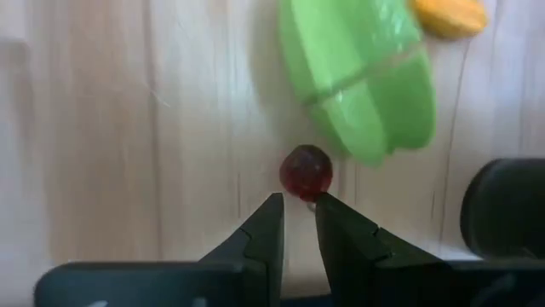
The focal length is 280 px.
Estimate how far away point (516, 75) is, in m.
0.16
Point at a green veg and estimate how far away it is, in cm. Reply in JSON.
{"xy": [358, 77], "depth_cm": 8.4}
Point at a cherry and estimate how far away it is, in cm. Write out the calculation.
Position in the image: (306, 170)
Edges: (288, 192), (326, 154)
Span in the image = sqrt((326 - 288)^2 + (192 - 154)^2) = 54 px
Actual span: about 2.2 cm
Depth = focal length * actual span / span in the image = 280 * 2.2 / 54 = 11.4 cm
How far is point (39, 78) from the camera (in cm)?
8.3
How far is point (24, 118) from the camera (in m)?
0.08
